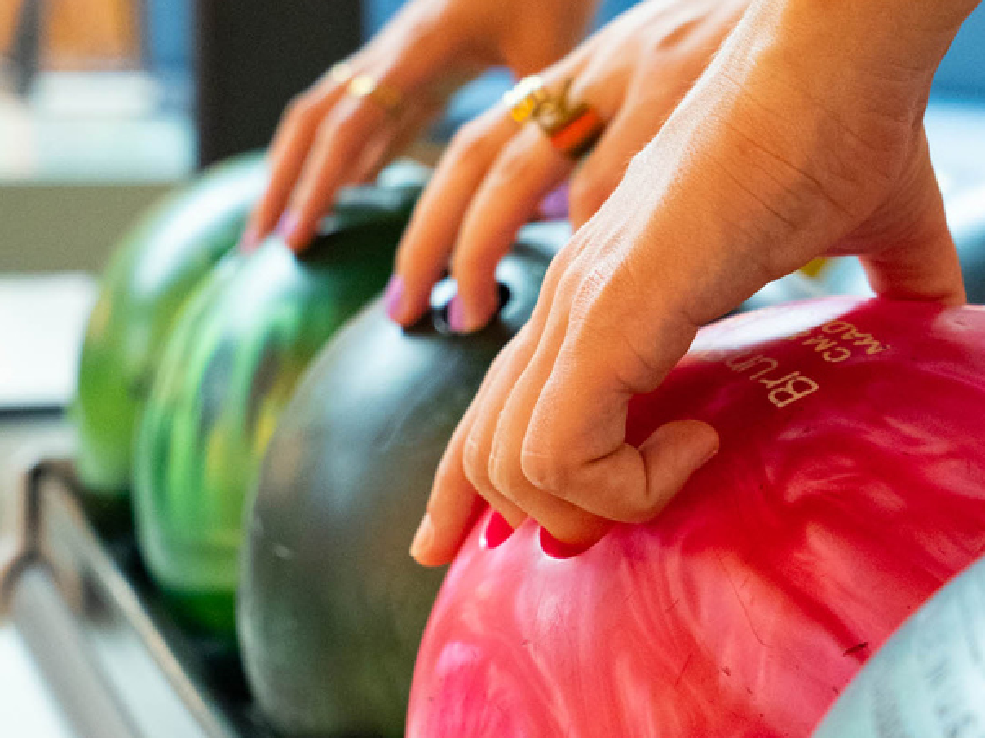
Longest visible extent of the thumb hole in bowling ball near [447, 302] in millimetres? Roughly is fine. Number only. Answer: 30
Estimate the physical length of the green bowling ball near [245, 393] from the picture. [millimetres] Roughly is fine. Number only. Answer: 187
